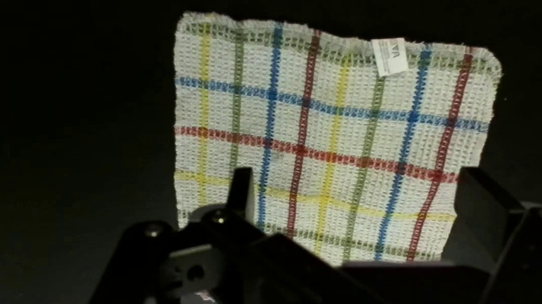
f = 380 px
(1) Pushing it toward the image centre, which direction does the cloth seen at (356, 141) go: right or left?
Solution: Left
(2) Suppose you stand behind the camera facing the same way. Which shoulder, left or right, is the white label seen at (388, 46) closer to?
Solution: Right
